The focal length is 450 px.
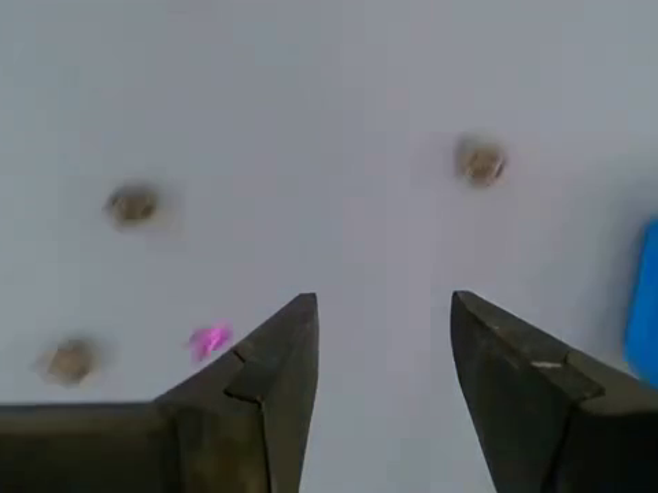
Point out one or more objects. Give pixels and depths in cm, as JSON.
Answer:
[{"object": "grey bead", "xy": [132, 206], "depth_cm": 22.0}]

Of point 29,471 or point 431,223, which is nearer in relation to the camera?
point 29,471

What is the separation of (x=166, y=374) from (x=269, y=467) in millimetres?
211

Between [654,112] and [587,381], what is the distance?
9.02 inches

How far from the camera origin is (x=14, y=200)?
219 millimetres

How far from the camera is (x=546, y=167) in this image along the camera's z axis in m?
0.231

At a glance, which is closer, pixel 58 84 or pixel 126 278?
pixel 58 84

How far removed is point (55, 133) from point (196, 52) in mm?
77

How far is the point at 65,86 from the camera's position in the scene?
205 mm

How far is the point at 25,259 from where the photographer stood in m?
0.228

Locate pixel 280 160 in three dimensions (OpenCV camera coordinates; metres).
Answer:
(-0.024, -0.043, 0.222)

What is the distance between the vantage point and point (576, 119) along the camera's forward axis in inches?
8.85

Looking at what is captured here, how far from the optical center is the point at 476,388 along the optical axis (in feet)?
0.293

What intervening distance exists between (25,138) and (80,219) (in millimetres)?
44

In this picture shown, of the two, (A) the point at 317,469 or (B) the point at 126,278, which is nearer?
(B) the point at 126,278

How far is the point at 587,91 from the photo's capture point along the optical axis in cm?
22.1

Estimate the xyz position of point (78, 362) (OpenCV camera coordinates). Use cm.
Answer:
(-13.5, 6.3, 24.3)

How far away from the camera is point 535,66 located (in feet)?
0.707
